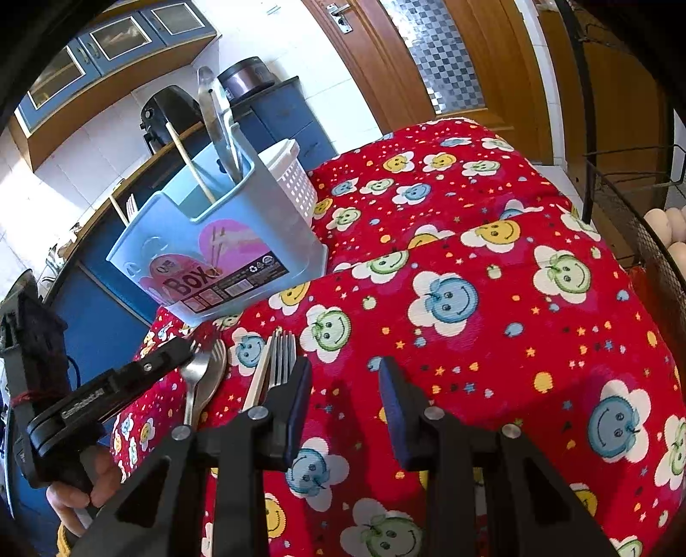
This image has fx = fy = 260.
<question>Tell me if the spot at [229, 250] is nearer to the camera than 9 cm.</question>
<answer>no</answer>
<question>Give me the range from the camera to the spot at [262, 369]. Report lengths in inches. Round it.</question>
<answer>7 in</answer>
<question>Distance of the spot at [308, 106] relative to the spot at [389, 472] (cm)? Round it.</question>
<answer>148 cm</answer>
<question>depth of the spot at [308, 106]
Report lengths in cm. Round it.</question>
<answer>109 cm</answer>
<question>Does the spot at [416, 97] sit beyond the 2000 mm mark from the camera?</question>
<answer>no</answer>
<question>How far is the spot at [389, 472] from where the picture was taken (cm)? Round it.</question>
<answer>10 cm</answer>
